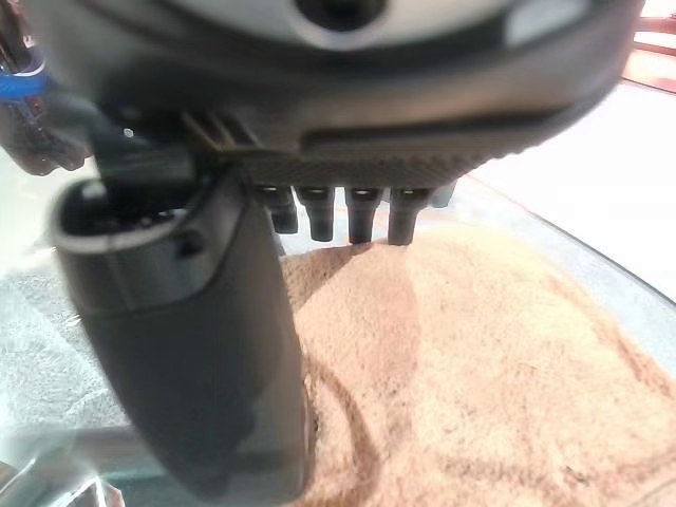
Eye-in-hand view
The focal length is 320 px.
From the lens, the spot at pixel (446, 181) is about 8 centimeters away.
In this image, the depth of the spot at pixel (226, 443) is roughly 7 centimeters.
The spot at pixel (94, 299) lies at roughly 5 centimeters from the camera.
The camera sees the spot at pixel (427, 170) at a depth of 7 centimeters.
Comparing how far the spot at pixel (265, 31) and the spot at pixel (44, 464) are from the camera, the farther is the spot at pixel (44, 464).
